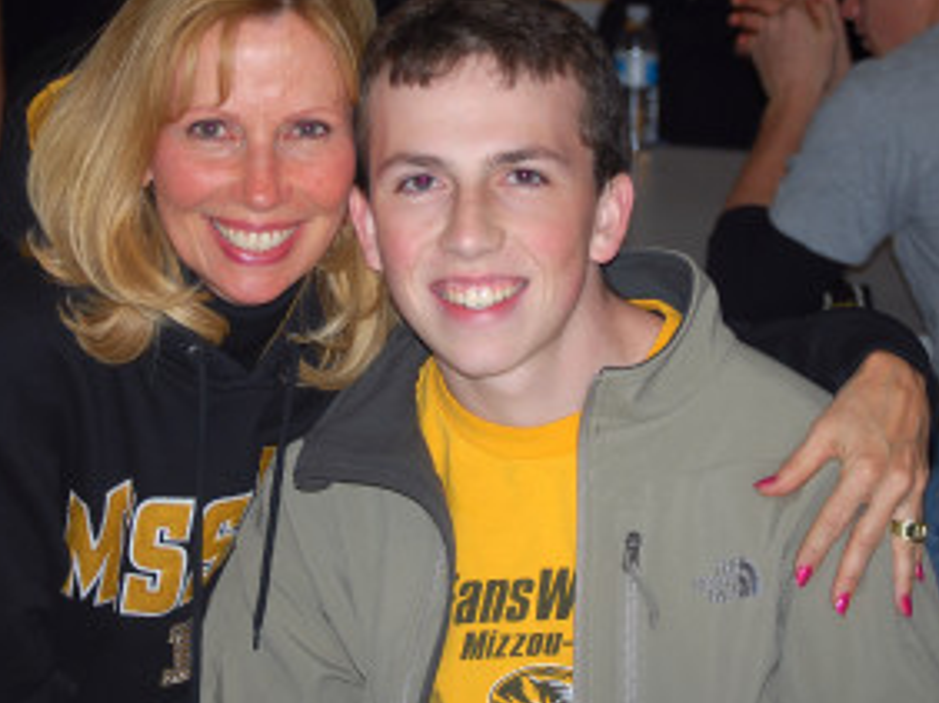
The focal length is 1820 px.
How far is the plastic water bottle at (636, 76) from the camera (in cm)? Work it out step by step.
Edges: (630, 3), (648, 146)
True size ≈ 29.1 cm
Size in pixels = √((648 - 630)² + (146 - 3)²) = 144 px
Distance = focal length · true size / size in pixels = 1820 · 29.1 / 144 = 367.8 cm
